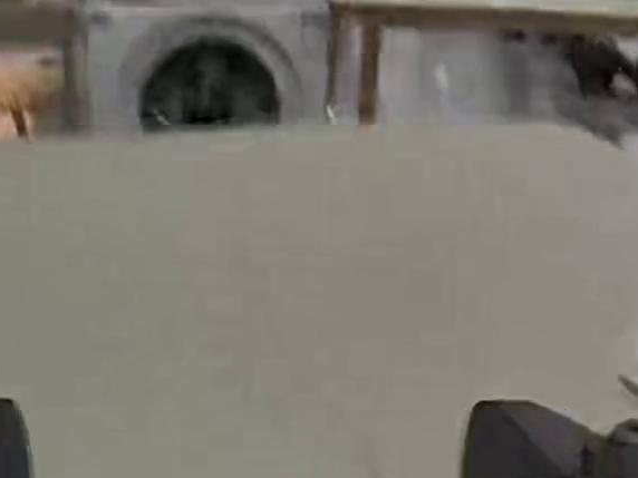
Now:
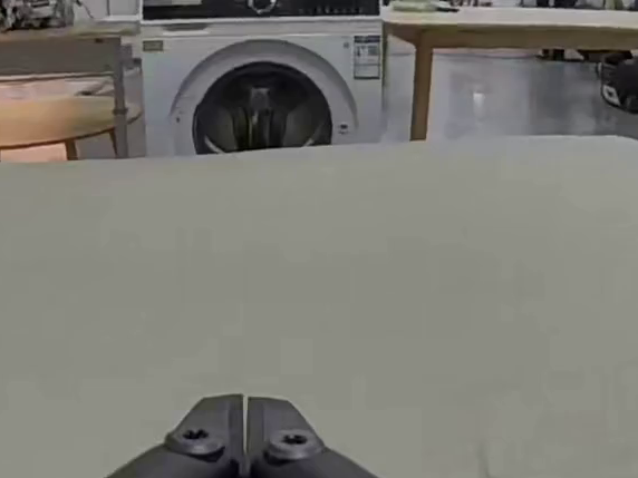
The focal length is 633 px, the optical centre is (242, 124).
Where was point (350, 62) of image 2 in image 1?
[298, 41]
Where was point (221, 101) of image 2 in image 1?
[171, 77]
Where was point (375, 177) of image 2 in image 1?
[308, 162]
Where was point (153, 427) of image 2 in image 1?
[58, 418]
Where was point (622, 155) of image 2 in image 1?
[563, 144]
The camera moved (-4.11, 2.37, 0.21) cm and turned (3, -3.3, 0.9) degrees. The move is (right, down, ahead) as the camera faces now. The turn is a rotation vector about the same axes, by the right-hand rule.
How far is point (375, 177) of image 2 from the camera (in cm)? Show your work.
In image 1: (308, 162)
Lens distortion: small
With the camera's turn undone = (308, 162) rotated by (-3, 3.3, -0.9) degrees = (346, 194)
Shift in x = 346 − 375 = -29 px
Pixels from centre = 346 − 242 = 104 px
Depth = (focal length × move right − pixels from centre × move ahead) / shift = (633 × (-4.11) − 104 × 0.21) / (-29) = (-2601.63 − 21.84) / (-29) = -2623.47 / (-29) = 90.5 cm
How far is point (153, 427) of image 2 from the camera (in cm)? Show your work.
In image 1: (58, 418)
Lens distortion: too large to triangulate
Depth by eye ≈ 38.6 cm
